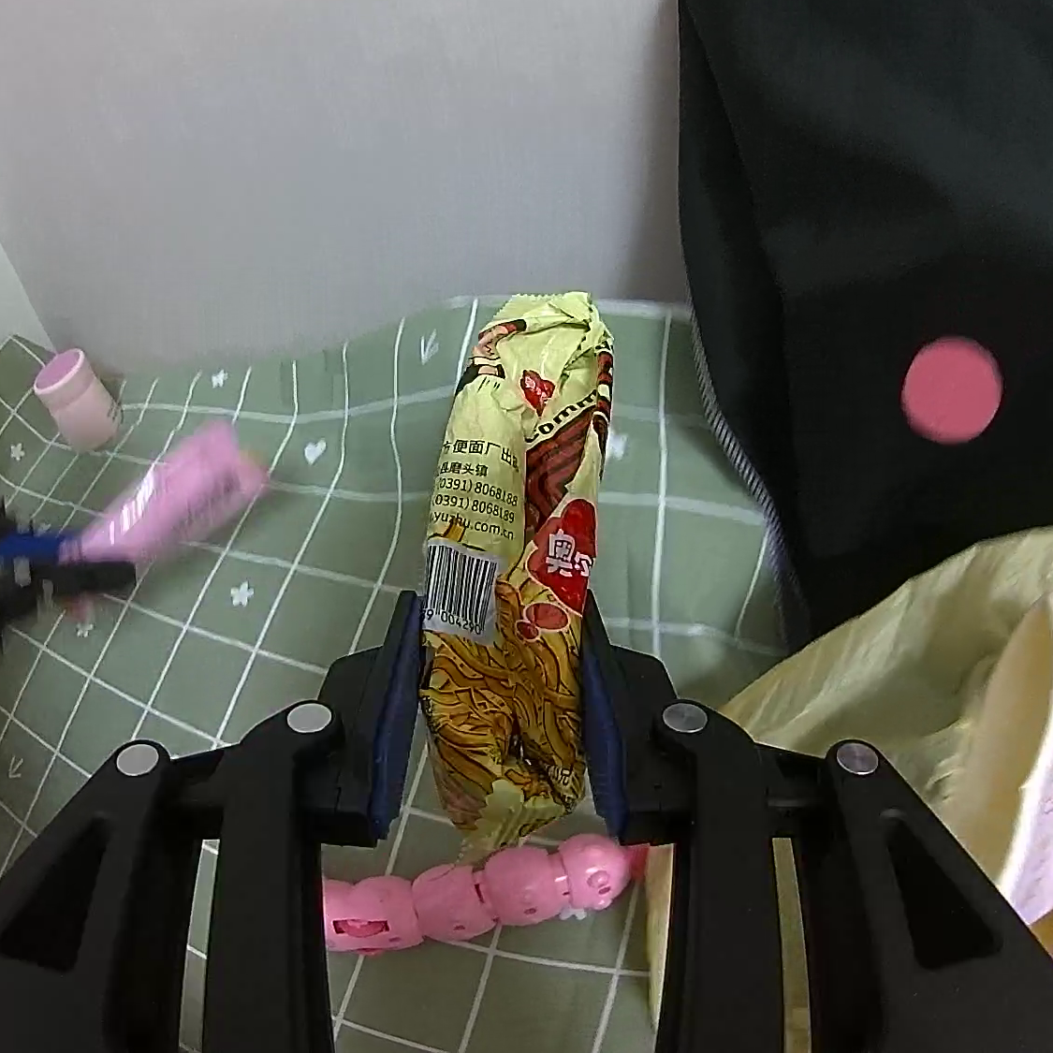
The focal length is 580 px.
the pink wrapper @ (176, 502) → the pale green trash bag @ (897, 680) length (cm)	26
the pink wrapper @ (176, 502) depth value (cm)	21
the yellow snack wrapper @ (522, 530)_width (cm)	3
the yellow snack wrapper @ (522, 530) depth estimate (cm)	11
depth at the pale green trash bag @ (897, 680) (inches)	5
